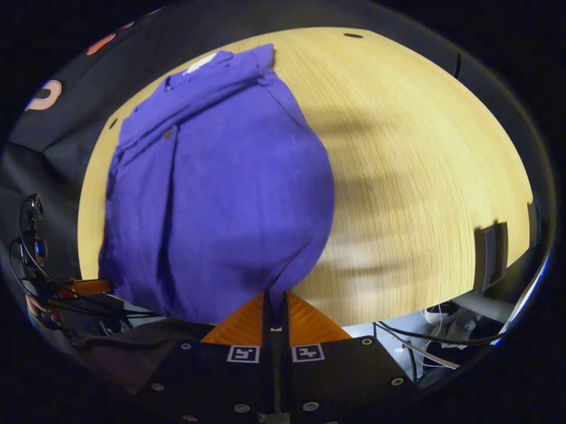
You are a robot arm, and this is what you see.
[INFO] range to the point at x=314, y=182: 0.167 metres
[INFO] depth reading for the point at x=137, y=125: 0.276 metres
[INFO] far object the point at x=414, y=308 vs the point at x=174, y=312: the point at x=174, y=312
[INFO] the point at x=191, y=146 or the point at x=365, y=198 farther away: the point at x=191, y=146
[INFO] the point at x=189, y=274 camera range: 0.177 metres
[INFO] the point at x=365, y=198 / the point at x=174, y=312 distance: 0.250 metres
